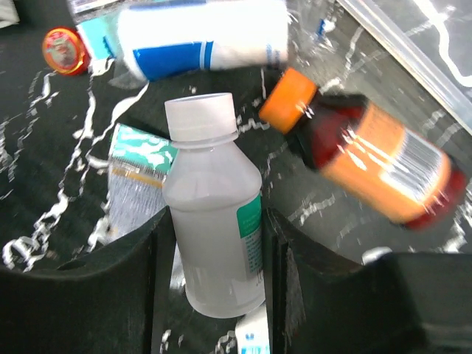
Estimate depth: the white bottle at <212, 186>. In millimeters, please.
119 mm
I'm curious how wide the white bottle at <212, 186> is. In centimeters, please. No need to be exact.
4 cm
